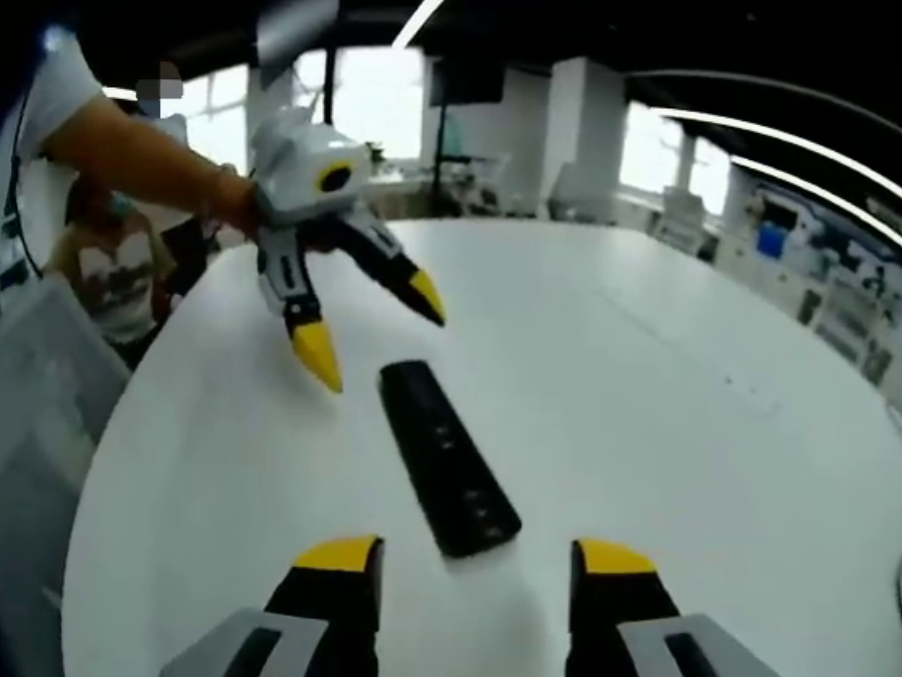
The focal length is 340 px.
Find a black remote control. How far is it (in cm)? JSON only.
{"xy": [472, 515], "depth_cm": 15.7}
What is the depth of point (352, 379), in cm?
25.4
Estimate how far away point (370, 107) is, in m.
2.627
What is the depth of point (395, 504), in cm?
17.3
